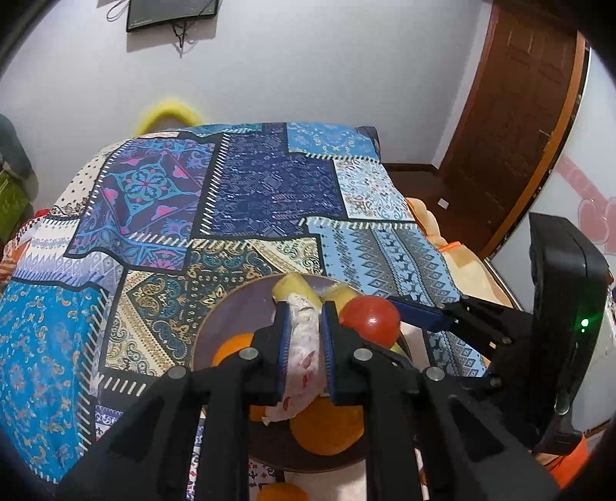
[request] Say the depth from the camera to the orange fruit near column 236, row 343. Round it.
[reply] 6 inches
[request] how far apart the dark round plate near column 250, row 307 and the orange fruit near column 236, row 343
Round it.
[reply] 3 inches
